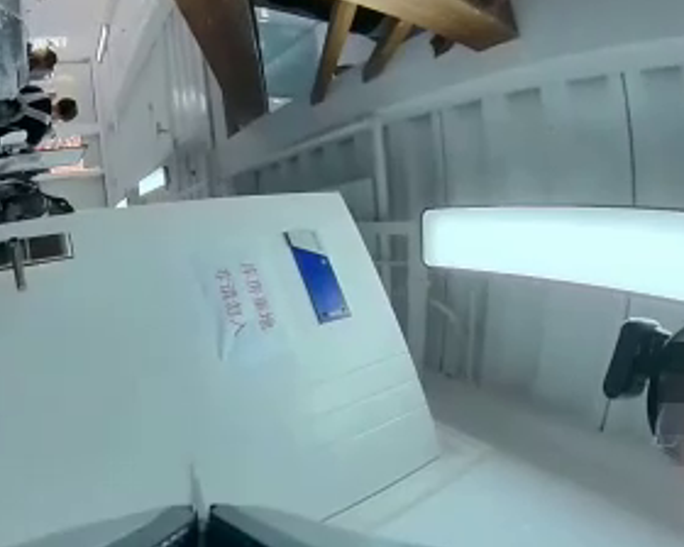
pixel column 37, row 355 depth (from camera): 22.0 inches
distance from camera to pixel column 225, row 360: 31.5 inches
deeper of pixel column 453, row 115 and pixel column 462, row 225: pixel column 453, row 115
